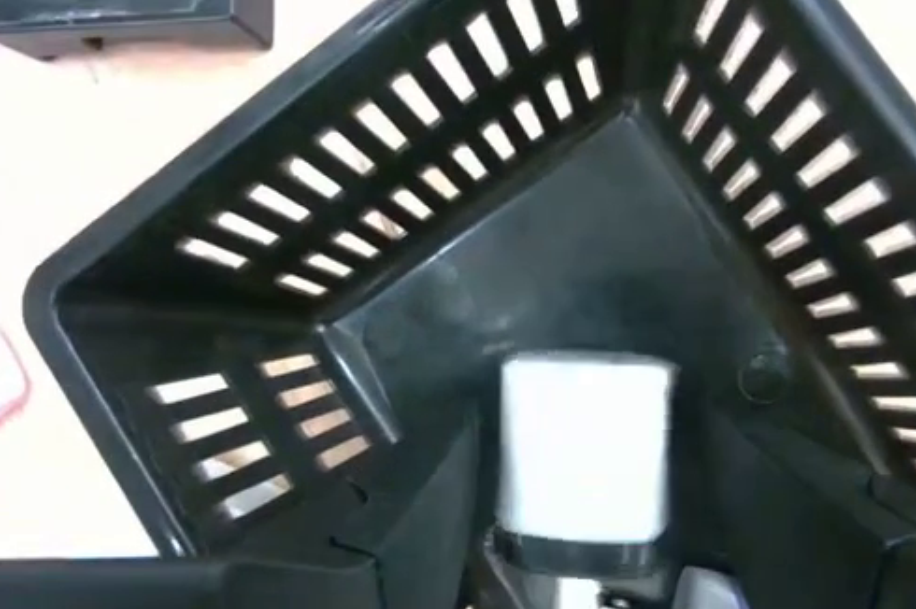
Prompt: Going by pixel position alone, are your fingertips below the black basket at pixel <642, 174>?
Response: yes

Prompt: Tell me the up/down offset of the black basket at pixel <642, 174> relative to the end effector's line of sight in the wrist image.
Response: up: 4.2 centimetres

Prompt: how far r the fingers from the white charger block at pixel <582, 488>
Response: 1.5 centimetres

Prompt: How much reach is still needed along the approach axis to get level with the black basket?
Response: 3.4 centimetres

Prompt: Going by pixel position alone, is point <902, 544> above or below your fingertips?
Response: below

